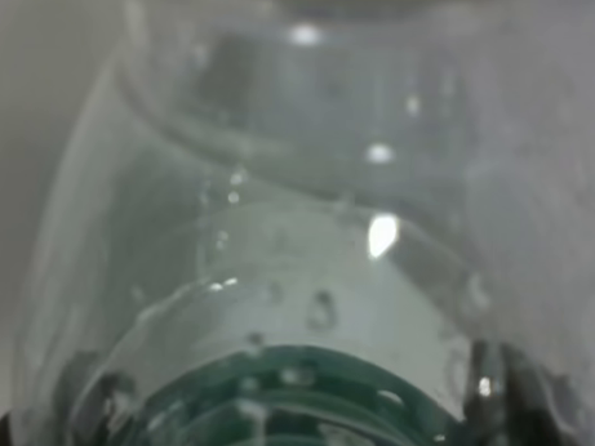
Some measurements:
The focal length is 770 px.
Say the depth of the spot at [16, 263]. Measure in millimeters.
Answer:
257 millimeters from the camera.
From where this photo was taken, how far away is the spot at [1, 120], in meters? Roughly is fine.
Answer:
Somewhere near 0.27 meters.
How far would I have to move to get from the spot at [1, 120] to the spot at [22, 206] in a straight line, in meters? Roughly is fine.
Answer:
Around 0.03 meters, point to point.
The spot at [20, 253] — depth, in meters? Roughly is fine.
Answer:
The camera is 0.26 meters from the spot at [20, 253].
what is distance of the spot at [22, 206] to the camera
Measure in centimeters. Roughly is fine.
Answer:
26 centimeters.
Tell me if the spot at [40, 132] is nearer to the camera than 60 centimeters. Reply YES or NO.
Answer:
YES
